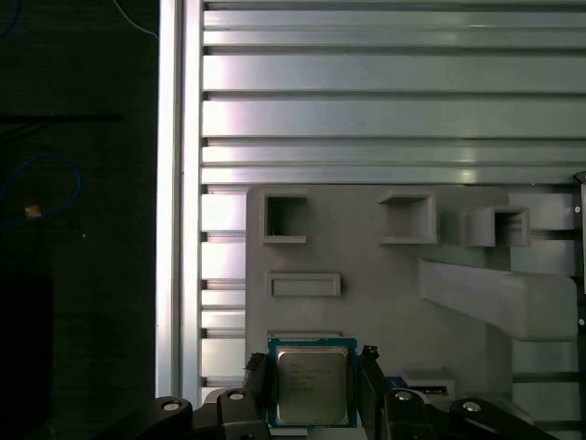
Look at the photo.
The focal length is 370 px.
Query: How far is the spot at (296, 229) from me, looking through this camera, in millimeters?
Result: Roughly 302 millimeters.
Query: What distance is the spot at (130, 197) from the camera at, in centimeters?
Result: About 116.7 centimeters from the camera.
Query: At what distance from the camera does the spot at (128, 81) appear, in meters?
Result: The camera is 1.190 meters from the spot at (128, 81).
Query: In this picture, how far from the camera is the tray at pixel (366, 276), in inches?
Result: Somewhere near 11.8 inches.
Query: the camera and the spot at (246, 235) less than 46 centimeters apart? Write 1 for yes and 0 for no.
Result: 1
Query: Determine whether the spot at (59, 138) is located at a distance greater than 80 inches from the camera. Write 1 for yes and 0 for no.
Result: 0
